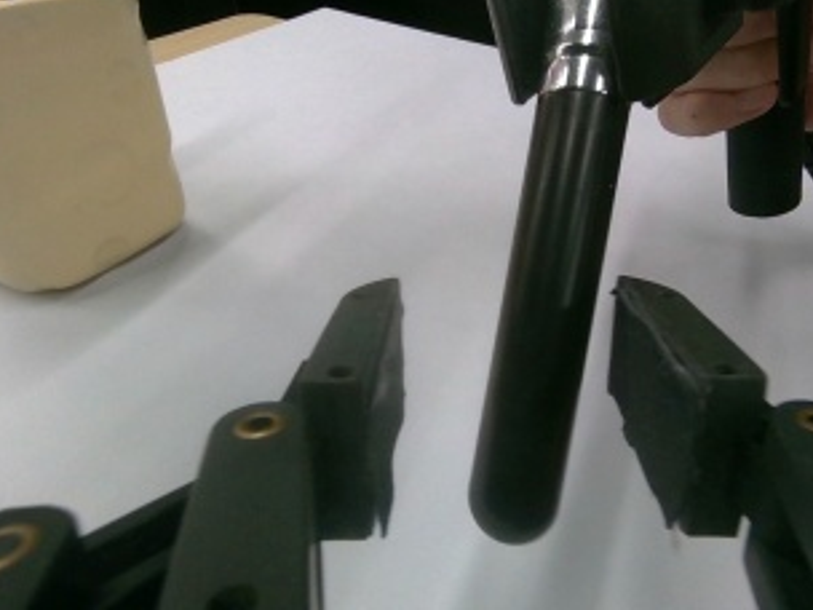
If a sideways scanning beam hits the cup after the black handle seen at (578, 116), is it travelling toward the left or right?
left
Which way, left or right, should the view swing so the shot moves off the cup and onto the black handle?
right
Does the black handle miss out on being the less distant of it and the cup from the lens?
no
